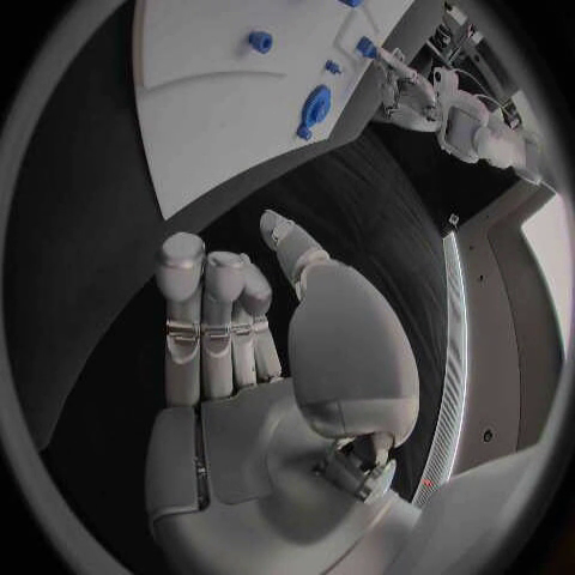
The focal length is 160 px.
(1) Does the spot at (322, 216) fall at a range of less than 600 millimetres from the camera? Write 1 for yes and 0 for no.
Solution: 0
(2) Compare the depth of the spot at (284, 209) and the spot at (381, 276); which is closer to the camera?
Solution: The spot at (284, 209)
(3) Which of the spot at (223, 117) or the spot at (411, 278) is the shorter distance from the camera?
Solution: The spot at (223, 117)
